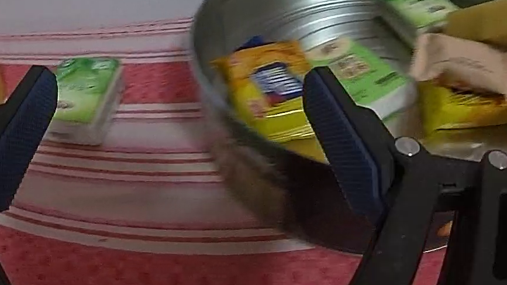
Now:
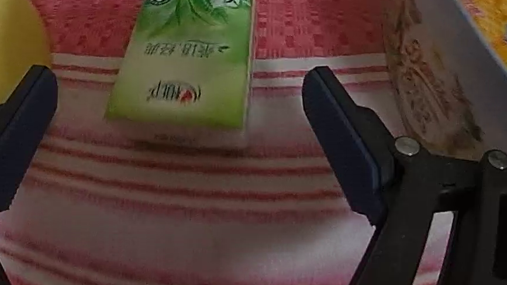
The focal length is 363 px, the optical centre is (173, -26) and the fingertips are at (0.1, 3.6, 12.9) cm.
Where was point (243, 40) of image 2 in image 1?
[104, 84]
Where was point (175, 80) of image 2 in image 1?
[63, 99]
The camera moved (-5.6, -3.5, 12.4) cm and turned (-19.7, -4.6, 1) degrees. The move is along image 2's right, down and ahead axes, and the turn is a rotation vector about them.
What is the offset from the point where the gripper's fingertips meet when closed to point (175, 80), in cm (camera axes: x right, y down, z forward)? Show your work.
Match in image 1: (63, 99)
Lens distortion: too large to triangulate
Estimated depth ≈ 13.0 cm
Right of the camera = (x - centre x) × depth / focal length = (175 - 173) × 13.0 / 363 = 0.1 cm
Down from the camera = (y - centre y) × depth / focal length = (80 - (-26)) × 13.0 / 363 = 3.8 cm
From the fingertips = (right, down, depth) - fingertips = (0.1, 3.8, 13.0) - (0.1, 3.6, 12.9) = (0.0, 0.2, 0.1) cm
If I closed now, would that point be between the fingertips? yes
